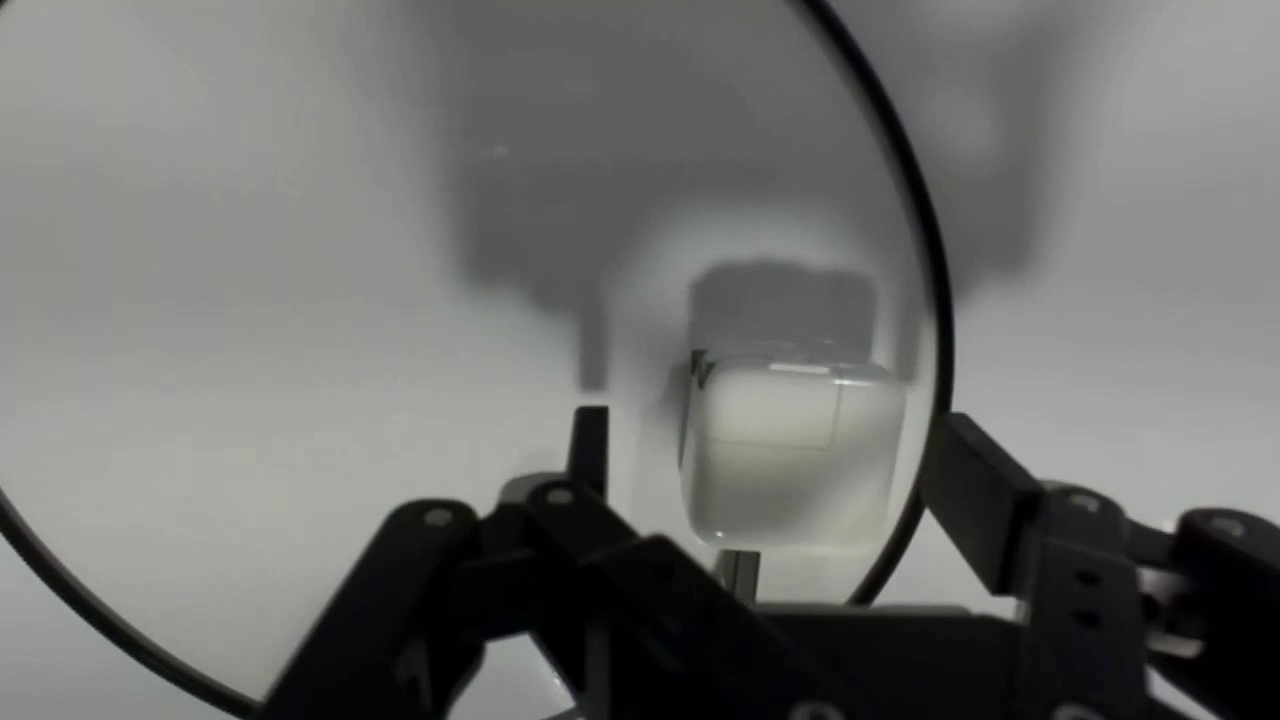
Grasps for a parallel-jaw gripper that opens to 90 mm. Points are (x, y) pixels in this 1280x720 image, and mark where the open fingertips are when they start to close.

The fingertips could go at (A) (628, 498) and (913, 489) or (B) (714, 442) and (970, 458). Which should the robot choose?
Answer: A

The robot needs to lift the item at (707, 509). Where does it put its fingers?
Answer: [[642, 426], [911, 442]]

